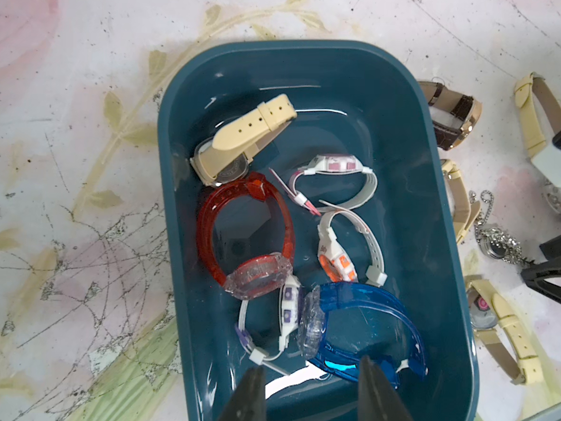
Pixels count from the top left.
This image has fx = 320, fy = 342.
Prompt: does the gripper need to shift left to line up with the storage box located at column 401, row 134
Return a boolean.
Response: false

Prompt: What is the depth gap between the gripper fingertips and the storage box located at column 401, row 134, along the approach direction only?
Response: 162mm in the pointing direction.

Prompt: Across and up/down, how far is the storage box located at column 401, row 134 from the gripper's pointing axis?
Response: It's 63mm right and 27mm up.

